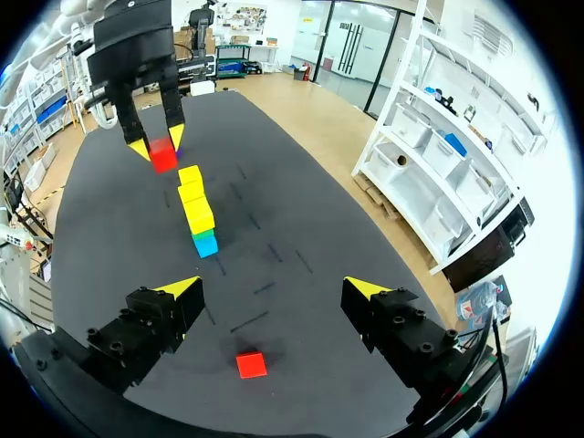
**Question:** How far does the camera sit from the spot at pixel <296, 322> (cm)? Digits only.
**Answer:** 23.6

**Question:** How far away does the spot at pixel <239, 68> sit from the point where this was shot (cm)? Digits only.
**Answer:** 271.4

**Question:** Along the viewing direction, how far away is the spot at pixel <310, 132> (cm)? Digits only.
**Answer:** 196.5

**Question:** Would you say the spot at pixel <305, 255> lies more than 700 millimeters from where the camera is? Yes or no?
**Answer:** No

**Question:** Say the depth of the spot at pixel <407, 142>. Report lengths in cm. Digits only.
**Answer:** 108.0

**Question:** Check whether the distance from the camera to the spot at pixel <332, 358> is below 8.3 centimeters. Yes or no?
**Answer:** No

